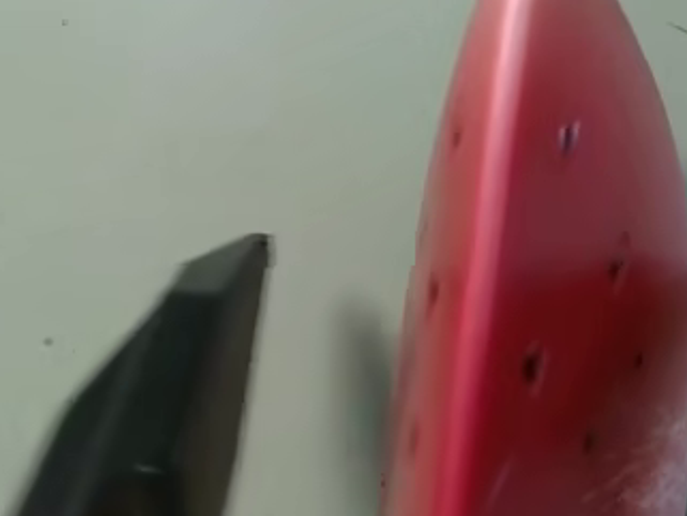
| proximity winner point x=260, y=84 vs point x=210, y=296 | Point x=210, y=296. |
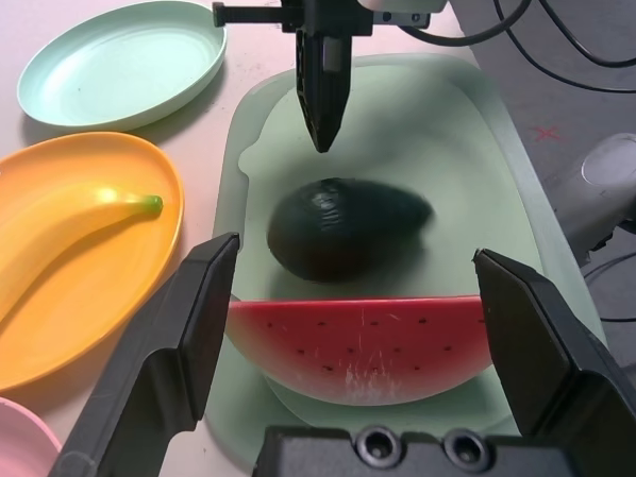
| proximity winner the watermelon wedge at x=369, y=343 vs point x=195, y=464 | The watermelon wedge at x=369, y=343. |
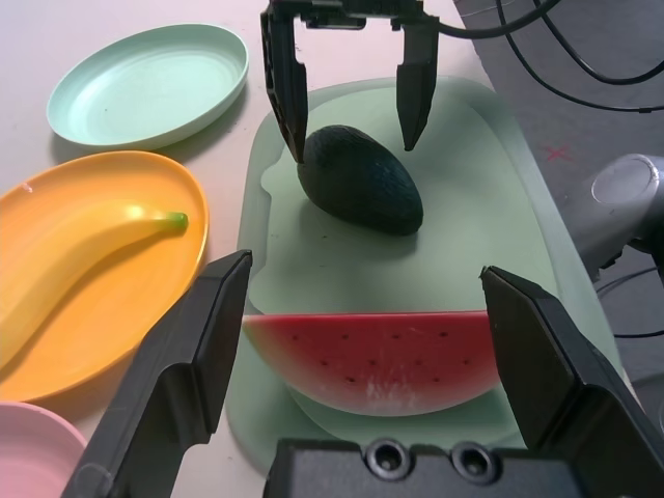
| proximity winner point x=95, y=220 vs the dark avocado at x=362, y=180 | The dark avocado at x=362, y=180. |
